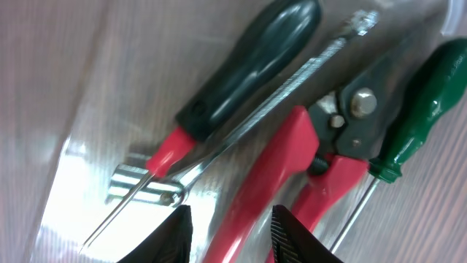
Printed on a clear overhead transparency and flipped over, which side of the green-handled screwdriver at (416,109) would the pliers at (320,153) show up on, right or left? right
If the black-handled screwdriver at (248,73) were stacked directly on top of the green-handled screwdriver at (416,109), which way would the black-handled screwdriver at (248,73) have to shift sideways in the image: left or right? right
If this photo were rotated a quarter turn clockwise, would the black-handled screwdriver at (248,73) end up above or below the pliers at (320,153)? above
